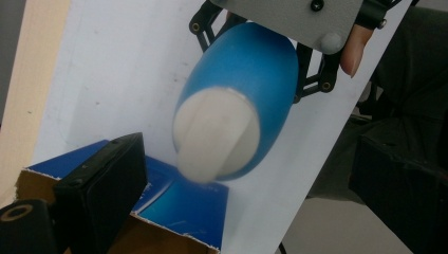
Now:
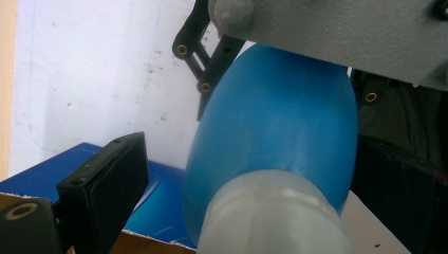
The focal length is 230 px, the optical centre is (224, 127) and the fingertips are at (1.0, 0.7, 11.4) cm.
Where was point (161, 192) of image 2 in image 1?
[174, 190]
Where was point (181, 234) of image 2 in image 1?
[193, 229]
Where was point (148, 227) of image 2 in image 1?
[164, 218]
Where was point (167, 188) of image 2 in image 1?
[180, 188]
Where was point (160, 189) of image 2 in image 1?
[173, 188]
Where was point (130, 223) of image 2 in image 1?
[147, 213]
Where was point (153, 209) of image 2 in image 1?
[168, 203]
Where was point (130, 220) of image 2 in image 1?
[147, 211]
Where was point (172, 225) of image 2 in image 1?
[184, 220]
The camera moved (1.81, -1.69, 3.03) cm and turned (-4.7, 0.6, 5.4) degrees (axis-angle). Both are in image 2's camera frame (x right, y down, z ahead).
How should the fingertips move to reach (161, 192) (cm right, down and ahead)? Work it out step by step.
Match in image 1: (174, 190)
Lens distortion: small
Without the rotation = (174, 190) rotated by (4.7, -0.6, -5.4) degrees = (178, 175)
Shift in x = 178 - 161 = 17 px
Pixels from centre = 178 - 224 = -46 px
Depth = (focal length * move right - pixels from centre * move ahead) / shift = (230 * 1.81 - (-46) * 3.03) / 17 = (416.3 - (-139.38)) / 17 = 555.68 / 17 = 32.7 cm
Right of the camera = (x - centre x) * depth / focal length = (161 - 224) * 32.7 / 230 = -9.0 cm
Down from the camera = (y - centre y) * depth / focal length = (192 - 127) * 32.7 / 230 = 9.2 cm
From the fingertips = (right, down, depth) - fingertips = (-9.0, 9.2, 32.7) - (1.0, 0.7, 11.4) = (-10.0, 8.5, 21.3) cm
Is that point where the fingertips would close? no
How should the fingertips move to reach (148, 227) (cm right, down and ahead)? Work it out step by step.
Match in image 1: (164, 218)
Lens distortion: small
Without the rotation = (164, 218) rotated by (4.7, -0.6, -5.4) degrees = (171, 202)
Shift in y = 202 - 227 = -25 px
Pixels from centre = 202 - 127 = 75 px
Depth = (focal length * move down - pixels from centre * move ahead) / shift = (230 * (-1.69) - 75 * 3.03) / (-25) = (-388.7 - 227.25) / (-25) = -615.95 / (-25) = 24.6 cm
Right of the camera = (x - centre x) * depth / focal length = (148 - 224) * 24.6 / 230 = -8.1 cm
Down from the camera = (y - centre y) * depth / focal length = (227 - 127) * 24.6 / 230 = 10.7 cm
From the fingertips = (right, down, depth) - fingertips = (-8.1, 10.7, 24.6) - (1.0, 0.7, 11.4) = (-9.1, 10.0, 13.2) cm
Is that point where the fingertips would close? no
